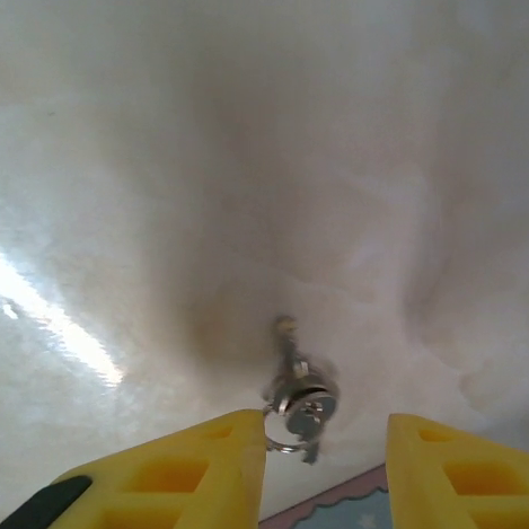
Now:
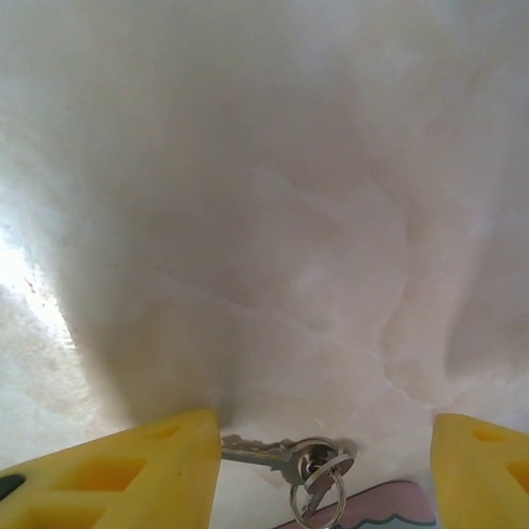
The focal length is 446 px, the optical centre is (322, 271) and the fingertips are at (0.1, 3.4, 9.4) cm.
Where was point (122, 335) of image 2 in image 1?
[201, 311]
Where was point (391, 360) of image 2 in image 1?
[429, 329]
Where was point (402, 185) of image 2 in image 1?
[440, 169]
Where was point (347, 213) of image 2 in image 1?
[393, 195]
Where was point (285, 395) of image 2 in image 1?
[335, 361]
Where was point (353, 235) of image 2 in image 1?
[398, 214]
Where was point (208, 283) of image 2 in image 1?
[274, 260]
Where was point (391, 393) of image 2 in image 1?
[427, 359]
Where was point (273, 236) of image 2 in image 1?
[330, 217]
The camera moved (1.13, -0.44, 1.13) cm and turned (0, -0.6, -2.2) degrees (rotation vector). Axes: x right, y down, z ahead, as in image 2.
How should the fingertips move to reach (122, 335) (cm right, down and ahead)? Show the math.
In image 1: (201, 311)
Lens distortion: small
With the camera's turn undone = (201, 311) rotated by (0, 0.6, 2.2) degrees = (205, 306)
Shift in x = 205 − 122 = 83 px
Pixels from centre = 205 − 322 = -117 px
Depth = (focal length × move right − pixels from centre × move ahead) ÷ shift = (446 × 1.13 − (-117) × 1.13) ÷ 83 = (503.98 − (-132.21)) ÷ 83 = 636.19 ÷ 83 = 7.7 cm
Right of the camera = (x − centre x) × depth ÷ focal length = (122 − 322) × 7.7 ÷ 446 = -3.5 cm
Down from the camera = (y − centre y) × depth ÷ focal length = (335 − 271) × 7.7 ÷ 446 = 1.1 cm
Offset = (right, down, depth) − fingertips = (-3.5, 1.1, 7.7) − (0.1, 3.4, 9.4) = (-3.6, -2.3, -1.7) cm
Is that point where the fingertips would close? no
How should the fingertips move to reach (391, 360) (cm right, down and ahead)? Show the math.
In image 1: (429, 329)
Lens distortion: small
With the camera's turn undone = (429, 329) rotated by (0, 0.6, 2.2) degrees = (432, 333)
Shift in x = 432 − 391 = 41 px
Pixels from centre = 432 − 322 = 110 px
Depth = (focal length × move right − pixels from centre × move ahead) ÷ shift = (446 × 1.13 − 110 × 1.13) ÷ 41 = (503.98 − 124.3) ÷ 41 = 379.68 ÷ 41 = 9.3 cm
Right of the camera = (x − centre x) × depth ÷ focal length = (391 − 322) × 9.3 ÷ 446 = 1.4 cm
Down from the camera = (y − centre y) × depth ÷ focal length = (360 − 271) × 9.3 ÷ 446 = 1.9 cm
Offset = (right, down, depth) − fingertips = (1.4, 1.9, 9.3) − (0.1, 3.4, 9.4) = (1.3, -1.5, -0.1) cm
Is that point where the fingertips would close? maybe
